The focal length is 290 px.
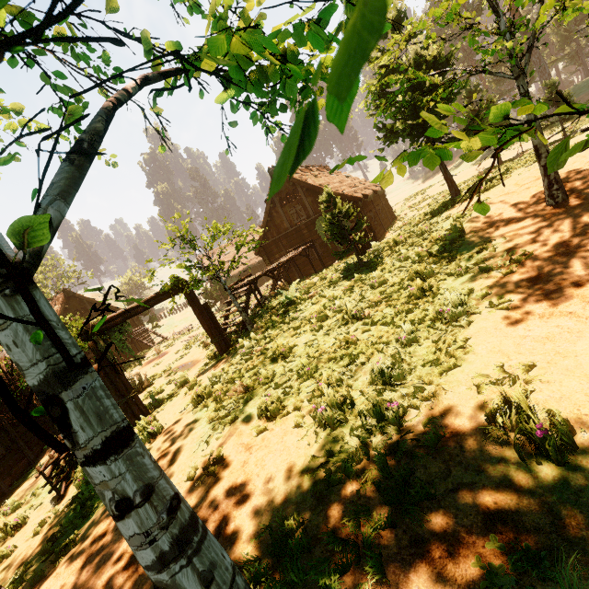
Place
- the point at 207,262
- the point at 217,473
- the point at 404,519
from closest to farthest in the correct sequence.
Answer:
1. the point at 404,519
2. the point at 217,473
3. the point at 207,262

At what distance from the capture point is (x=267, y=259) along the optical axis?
23.1 m

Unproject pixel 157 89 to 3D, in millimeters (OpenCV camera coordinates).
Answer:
(-1111, -1665, 2395)

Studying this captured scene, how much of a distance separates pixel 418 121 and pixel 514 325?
10.00 m

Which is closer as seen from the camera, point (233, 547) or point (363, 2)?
point (363, 2)

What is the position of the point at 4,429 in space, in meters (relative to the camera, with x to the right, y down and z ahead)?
(-11.40, 5.29, 11.56)

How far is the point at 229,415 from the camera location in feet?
21.6

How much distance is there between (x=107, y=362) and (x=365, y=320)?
8.47 m

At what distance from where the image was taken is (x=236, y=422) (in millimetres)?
6172

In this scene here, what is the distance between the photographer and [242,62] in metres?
2.67

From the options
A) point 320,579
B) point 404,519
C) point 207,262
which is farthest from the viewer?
point 207,262

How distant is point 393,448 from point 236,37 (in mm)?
4328

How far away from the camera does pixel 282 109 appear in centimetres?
344

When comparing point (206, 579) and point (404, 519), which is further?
point (404, 519)

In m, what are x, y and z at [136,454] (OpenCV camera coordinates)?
(-0.57, 0.58, 1.07)

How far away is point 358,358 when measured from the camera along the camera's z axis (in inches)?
243

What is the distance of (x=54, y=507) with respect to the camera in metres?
7.64

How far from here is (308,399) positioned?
5.64m

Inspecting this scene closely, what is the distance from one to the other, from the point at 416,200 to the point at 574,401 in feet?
92.0

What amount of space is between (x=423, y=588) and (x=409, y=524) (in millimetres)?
531

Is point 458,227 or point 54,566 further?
point 458,227

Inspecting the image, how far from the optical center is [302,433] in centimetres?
493

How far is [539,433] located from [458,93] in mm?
14969
